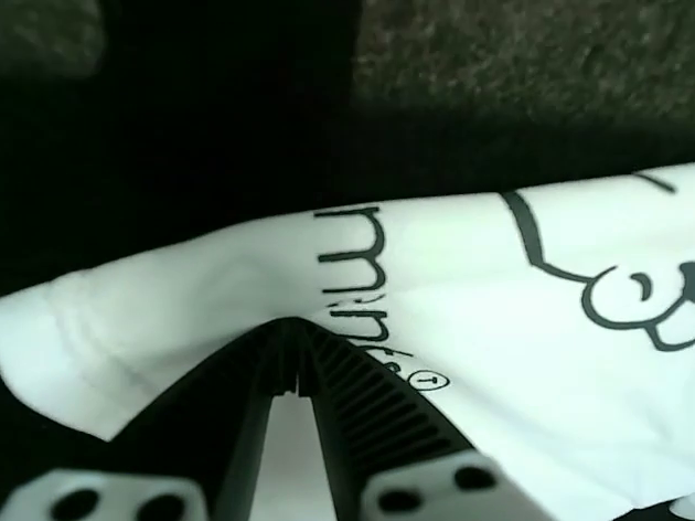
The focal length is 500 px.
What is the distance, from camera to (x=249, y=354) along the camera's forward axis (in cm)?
12.6

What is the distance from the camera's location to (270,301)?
0.458 ft

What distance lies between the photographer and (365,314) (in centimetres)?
14.6

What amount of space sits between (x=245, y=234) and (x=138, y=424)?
4.8 centimetres

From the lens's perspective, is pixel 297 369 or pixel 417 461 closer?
pixel 417 461

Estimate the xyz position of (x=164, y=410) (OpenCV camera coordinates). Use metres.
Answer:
(-0.038, 0.031, 0.103)

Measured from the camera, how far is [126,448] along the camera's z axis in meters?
0.091

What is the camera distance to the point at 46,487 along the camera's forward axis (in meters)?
0.079

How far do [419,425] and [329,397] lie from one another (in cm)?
2.0

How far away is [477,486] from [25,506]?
0.071 metres

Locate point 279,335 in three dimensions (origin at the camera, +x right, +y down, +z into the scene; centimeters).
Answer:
(-1.8, 2.0, 13.4)

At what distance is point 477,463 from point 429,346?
65 millimetres

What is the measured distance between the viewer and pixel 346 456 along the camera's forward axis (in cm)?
9.4

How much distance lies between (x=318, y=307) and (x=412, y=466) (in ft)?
0.201

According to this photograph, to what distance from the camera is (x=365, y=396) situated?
11.0cm

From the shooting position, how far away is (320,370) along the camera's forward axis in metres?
0.118

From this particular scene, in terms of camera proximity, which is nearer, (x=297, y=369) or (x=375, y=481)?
(x=375, y=481)

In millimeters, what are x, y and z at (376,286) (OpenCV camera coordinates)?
(8, 7, 141)

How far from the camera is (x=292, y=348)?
0.137 metres

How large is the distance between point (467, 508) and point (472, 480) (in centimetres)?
1.0
